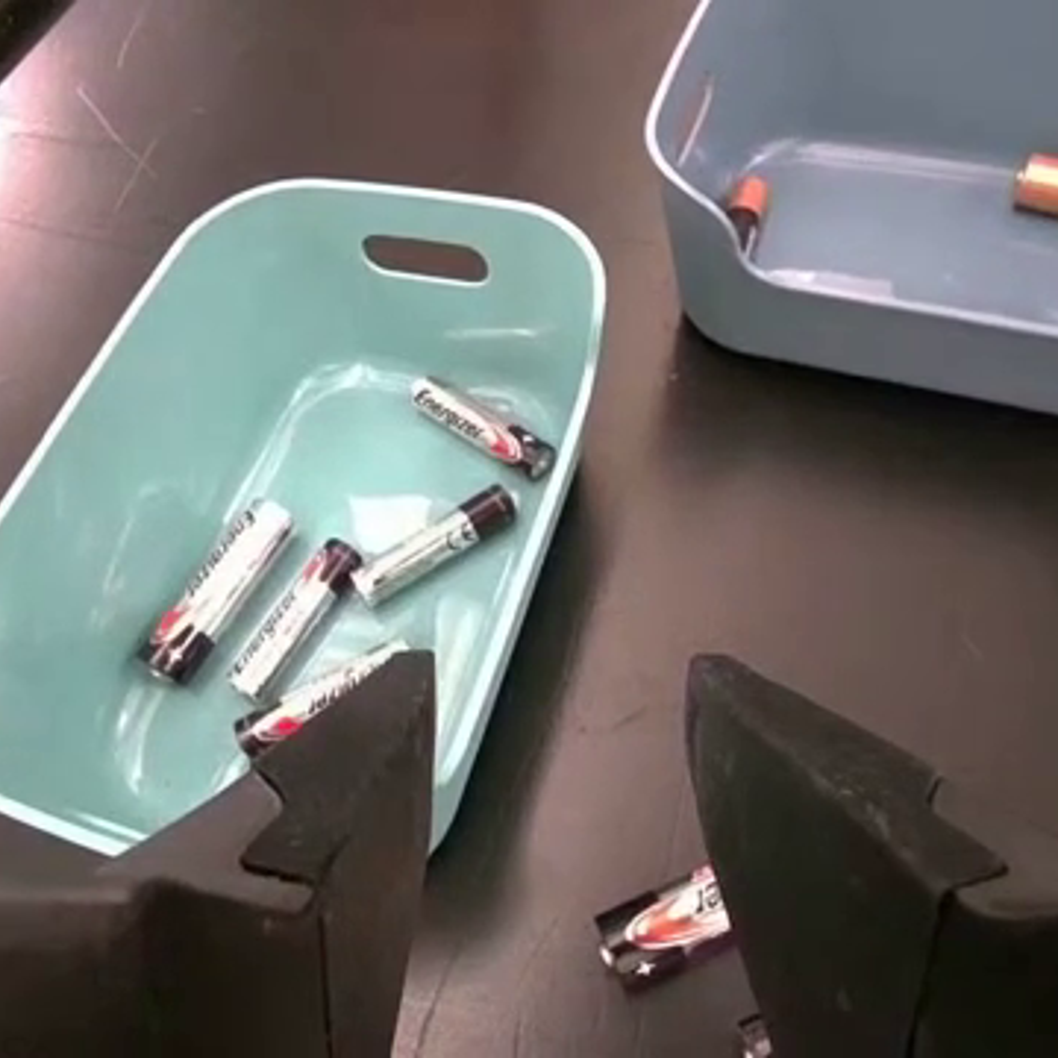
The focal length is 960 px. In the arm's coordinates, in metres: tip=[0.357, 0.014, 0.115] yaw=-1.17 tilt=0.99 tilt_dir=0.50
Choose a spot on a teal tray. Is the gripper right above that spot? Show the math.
Teal tray: at (89, 592)
Spot straight below the gripper: (601, 921)
Gap right in the picture ≈ -0.106 m
Gap up in the picture ≈ 0.065 m
Picture right, in the arm's axes = (cos(yaw), sin(yaw)) = (cos(-1.17), sin(-1.17)) = (0.390, -0.921)
Picture up, in the arm's axes = (-sin(yaw), cos(yaw)) = (0.921, 0.390)
Move = gap right × picture right + gap up × picture up = -0.106 × (0.390, -0.921) + 0.065 × (0.921, 0.390) = (0.019, 0.123) m
Target = tip + move = (0.357, 0.014) + (0.019, 0.123) = (0.376, 0.137) m
Length of the move = √(0.019² + 0.123²) = 0.124 m
Lined up (within 0.02 m)? 0.124 ≥ 0.02, so no
